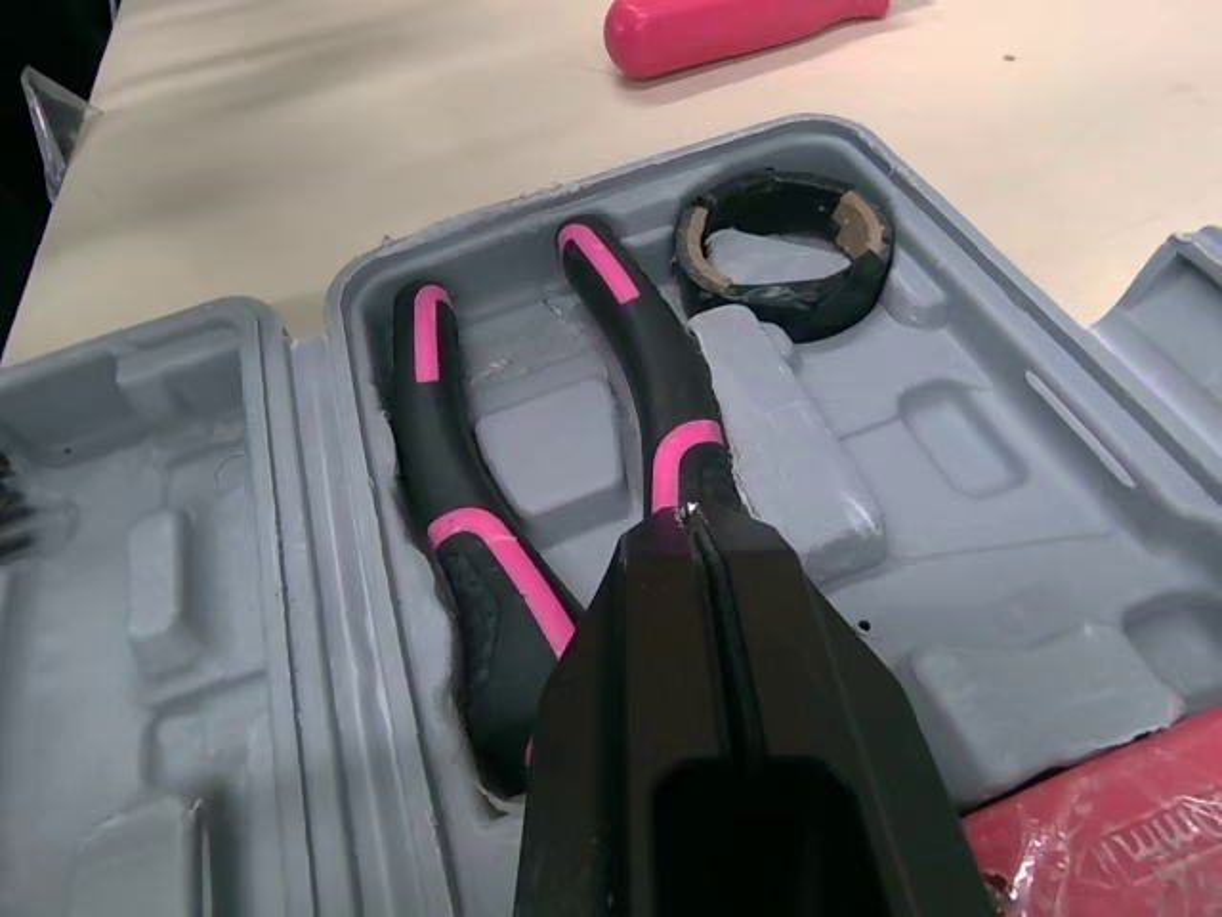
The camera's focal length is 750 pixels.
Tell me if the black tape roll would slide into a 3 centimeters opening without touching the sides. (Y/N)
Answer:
N
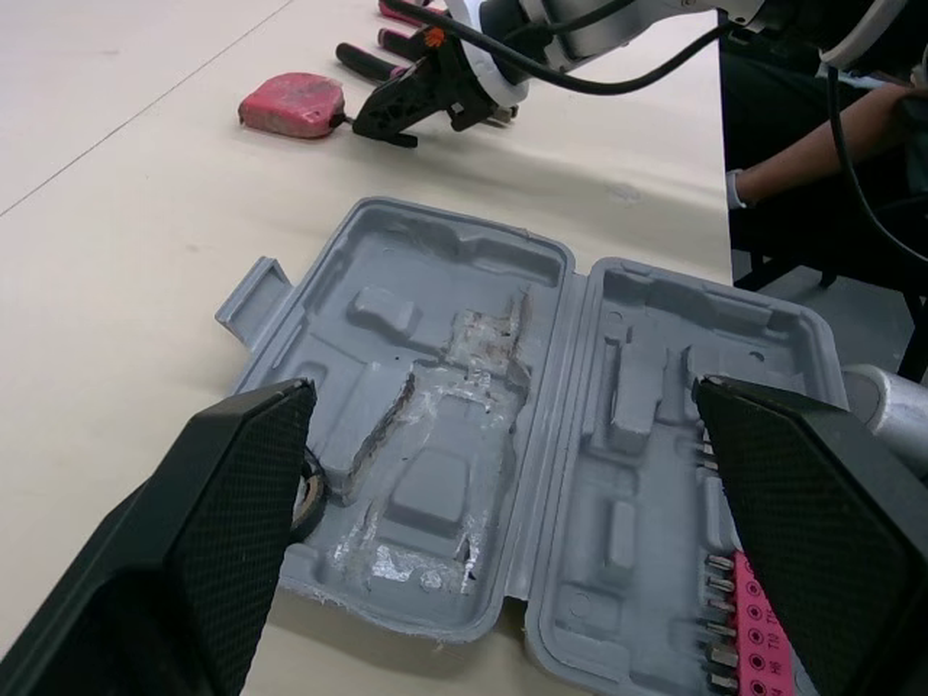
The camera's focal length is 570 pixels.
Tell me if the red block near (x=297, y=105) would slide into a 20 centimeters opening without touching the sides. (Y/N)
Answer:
Y
